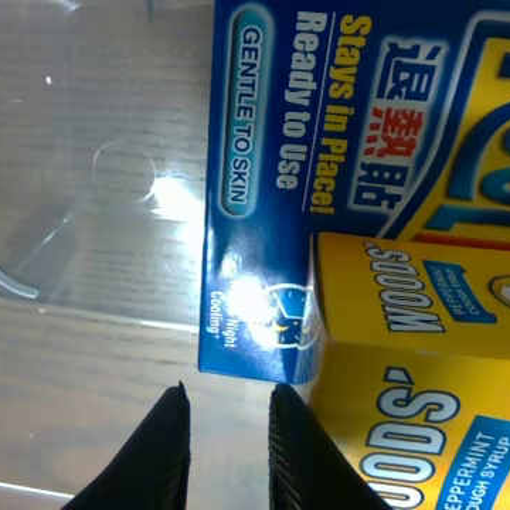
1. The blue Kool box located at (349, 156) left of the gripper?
no
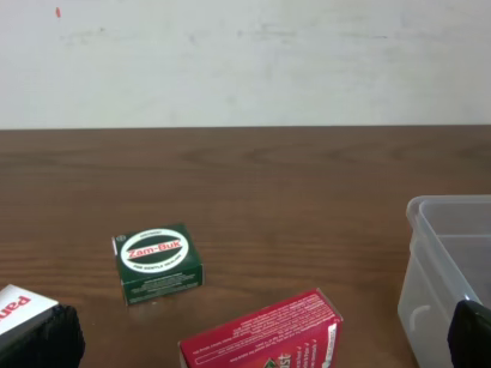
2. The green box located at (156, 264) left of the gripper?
yes
